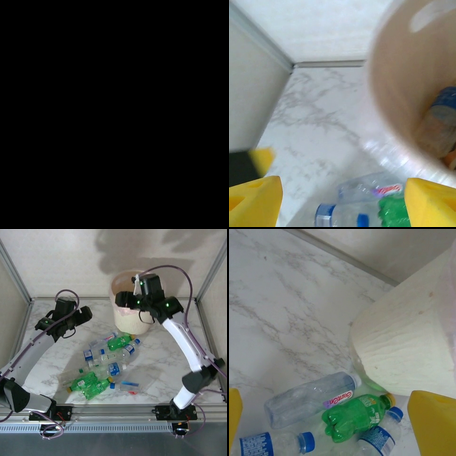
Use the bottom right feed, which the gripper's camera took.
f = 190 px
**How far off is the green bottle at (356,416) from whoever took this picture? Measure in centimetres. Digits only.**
32.6

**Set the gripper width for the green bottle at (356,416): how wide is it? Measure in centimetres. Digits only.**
5.9

